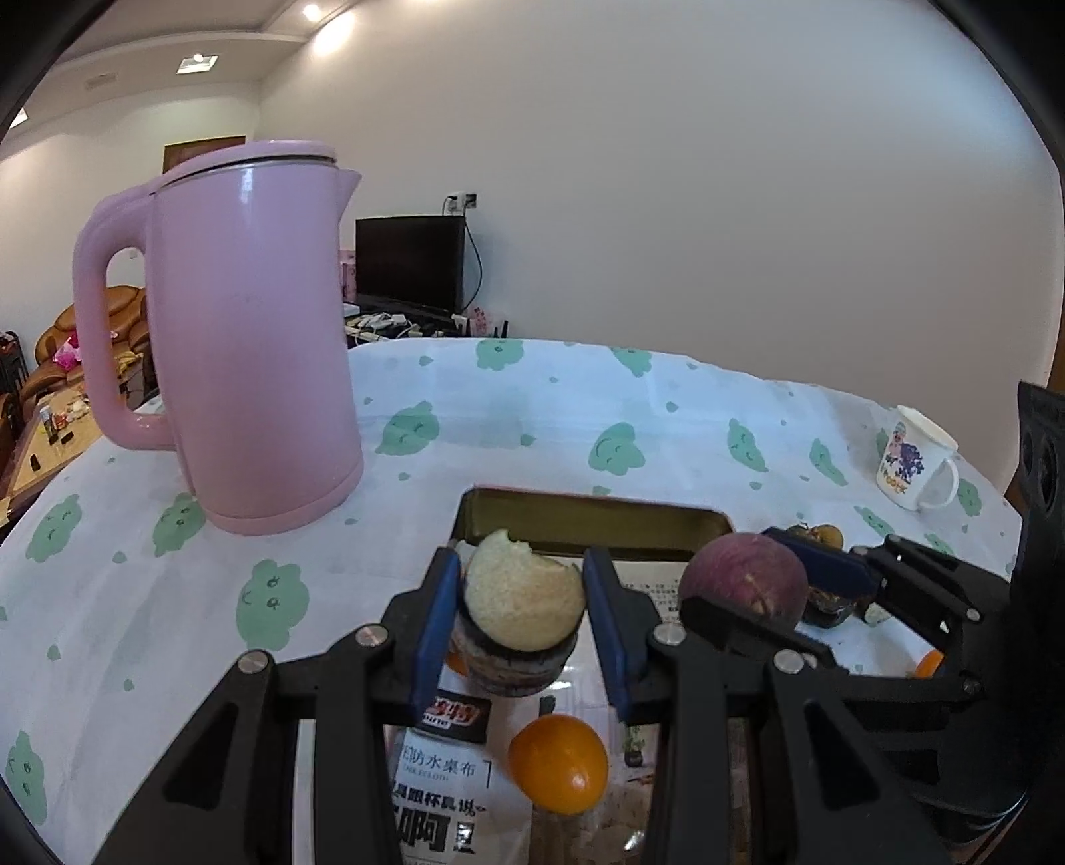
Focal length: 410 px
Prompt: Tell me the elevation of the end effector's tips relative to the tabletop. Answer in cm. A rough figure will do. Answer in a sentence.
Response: To bring its tips level with the tabletop, the hand must descend 7cm.

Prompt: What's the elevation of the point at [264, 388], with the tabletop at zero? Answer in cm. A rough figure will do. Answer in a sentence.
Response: Measured up from the tabletop, the point at [264, 388] is at 9cm.

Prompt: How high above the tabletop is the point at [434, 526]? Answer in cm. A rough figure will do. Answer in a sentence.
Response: The point at [434, 526] is 0cm above the tabletop.

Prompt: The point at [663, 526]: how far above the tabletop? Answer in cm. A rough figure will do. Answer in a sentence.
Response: Relative to the tabletop, the height of the point at [663, 526] is 3cm.

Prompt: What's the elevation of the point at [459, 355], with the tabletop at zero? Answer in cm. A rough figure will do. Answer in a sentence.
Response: The point at [459, 355] is 5cm above the tabletop.

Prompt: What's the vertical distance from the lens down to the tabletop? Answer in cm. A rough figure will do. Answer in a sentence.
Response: The camera is 17cm above the tabletop.

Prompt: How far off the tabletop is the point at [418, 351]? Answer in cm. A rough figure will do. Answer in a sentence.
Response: Measured up from the tabletop, the point at [418, 351] is at 5cm.

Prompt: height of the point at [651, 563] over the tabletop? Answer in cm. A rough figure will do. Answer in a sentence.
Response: The point at [651, 563] is 0cm above the tabletop.

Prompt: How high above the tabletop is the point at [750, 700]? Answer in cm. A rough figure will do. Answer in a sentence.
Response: Measured up from the tabletop, the point at [750, 700] is at 10cm.

